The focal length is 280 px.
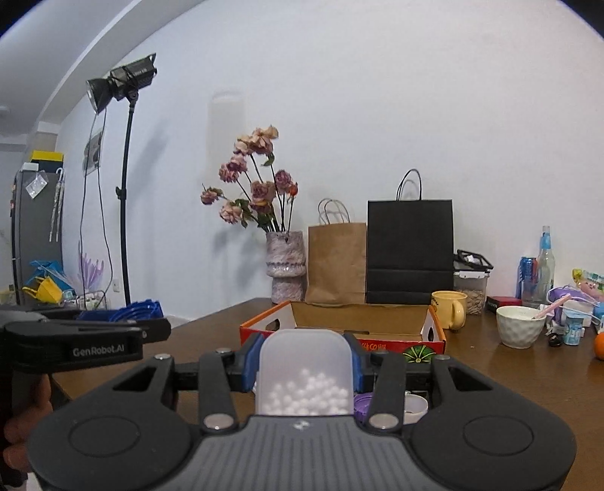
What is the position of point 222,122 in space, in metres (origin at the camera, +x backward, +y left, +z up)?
(-1.066, 0.352, 0.656)

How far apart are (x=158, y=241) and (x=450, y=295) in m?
1.31

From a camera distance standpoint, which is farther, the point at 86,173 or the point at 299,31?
the point at 86,173

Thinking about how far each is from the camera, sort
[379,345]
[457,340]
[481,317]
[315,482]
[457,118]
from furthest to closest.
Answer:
[457,118] → [481,317] → [457,340] → [379,345] → [315,482]

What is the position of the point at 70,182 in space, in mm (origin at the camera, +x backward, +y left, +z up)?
(-1828, 2166, 837)

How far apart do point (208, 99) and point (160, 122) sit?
0.37 m

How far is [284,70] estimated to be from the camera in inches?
36.39

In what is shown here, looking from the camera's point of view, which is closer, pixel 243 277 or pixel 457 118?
pixel 457 118

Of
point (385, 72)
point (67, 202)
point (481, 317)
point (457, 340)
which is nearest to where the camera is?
point (457, 340)

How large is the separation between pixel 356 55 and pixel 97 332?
3.701ft

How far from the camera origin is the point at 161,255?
4.275ft

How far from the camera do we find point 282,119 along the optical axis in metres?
0.96

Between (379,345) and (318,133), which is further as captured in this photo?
(318,133)

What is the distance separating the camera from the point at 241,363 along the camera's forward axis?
95 mm

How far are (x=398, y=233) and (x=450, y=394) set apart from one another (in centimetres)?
73.6

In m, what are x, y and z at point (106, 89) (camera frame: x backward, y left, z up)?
(-0.718, 0.777, 0.721)

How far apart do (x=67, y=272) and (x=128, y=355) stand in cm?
277.8

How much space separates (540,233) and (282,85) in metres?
1.08

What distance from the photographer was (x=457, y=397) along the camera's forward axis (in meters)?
0.06

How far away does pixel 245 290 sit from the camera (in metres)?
1.11

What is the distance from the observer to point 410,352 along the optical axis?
36.7 cm

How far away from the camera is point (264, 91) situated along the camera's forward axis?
38.23 inches

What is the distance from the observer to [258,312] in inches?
32.54
